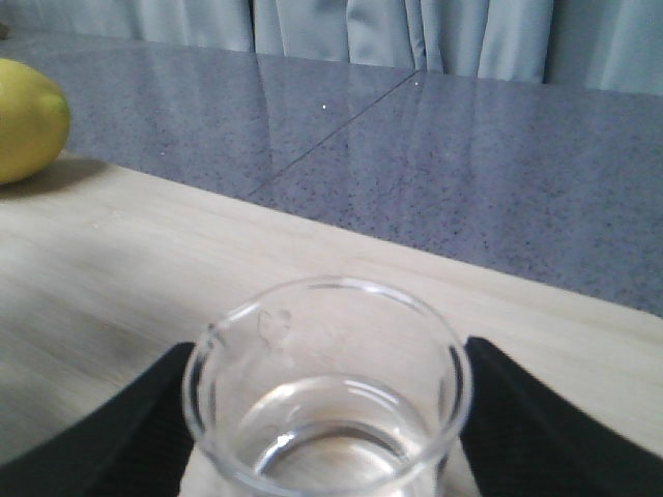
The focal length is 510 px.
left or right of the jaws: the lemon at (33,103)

Left.

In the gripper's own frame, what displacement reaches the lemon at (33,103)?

Left 15.0cm, then up 4.4cm, then forward 16.8cm.

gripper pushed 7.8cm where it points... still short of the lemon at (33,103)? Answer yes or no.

Yes.

